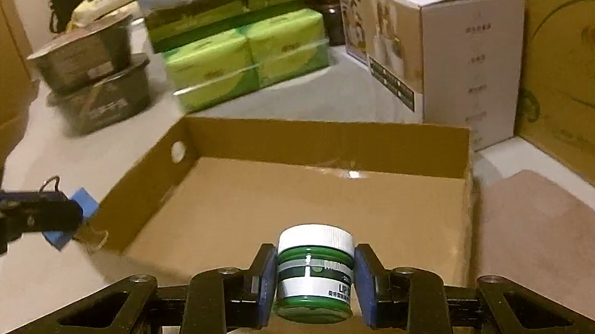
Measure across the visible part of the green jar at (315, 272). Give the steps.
True span ≈ 3.2 cm
Opposite edges: (315, 223), (315, 323)
Span in the image = 323 − 223 = 100 px
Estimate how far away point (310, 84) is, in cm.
62.4
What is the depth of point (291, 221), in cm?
38.7
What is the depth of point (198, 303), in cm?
7.9
